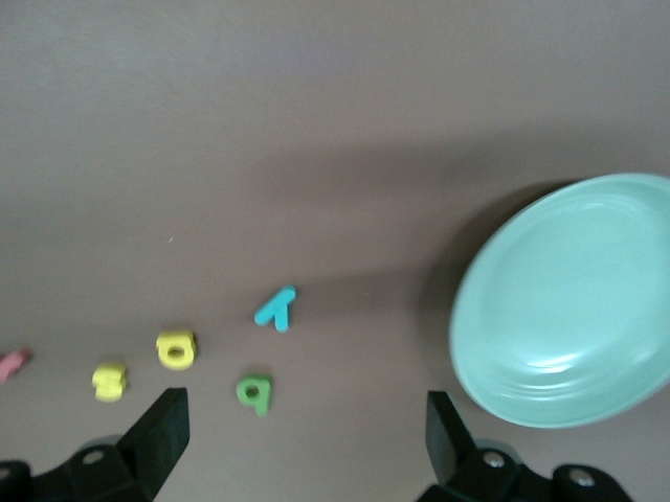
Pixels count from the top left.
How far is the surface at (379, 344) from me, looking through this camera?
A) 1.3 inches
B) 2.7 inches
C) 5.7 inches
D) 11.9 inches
D

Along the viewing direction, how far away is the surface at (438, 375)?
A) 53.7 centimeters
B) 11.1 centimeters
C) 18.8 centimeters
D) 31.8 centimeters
D

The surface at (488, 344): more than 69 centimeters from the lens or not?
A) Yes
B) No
B

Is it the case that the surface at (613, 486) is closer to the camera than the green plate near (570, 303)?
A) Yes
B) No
A

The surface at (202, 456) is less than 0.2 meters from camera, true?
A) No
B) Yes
A

